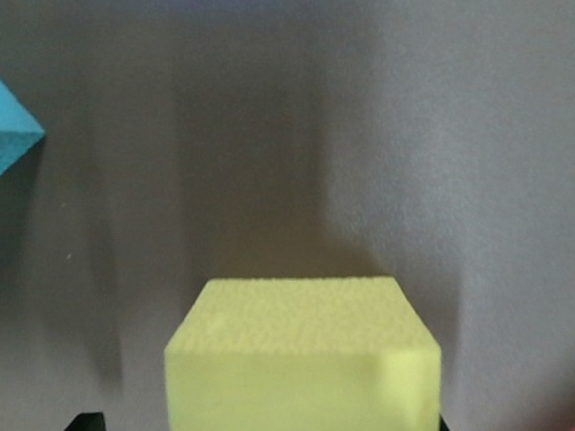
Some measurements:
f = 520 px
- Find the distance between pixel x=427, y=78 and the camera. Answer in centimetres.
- In this image, the depth of pixel x=427, y=78 is roughly 15.7 cm.
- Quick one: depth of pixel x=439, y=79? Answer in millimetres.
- The depth of pixel x=439, y=79 is 157 mm.
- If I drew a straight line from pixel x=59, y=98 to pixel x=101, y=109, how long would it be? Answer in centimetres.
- Pixel x=59, y=98 and pixel x=101, y=109 sit about 1.3 cm from each other.
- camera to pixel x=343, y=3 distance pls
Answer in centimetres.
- The distance between the lens and pixel x=343, y=3 is 15.4 cm.
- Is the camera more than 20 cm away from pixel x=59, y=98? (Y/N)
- N
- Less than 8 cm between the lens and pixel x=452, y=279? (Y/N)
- N
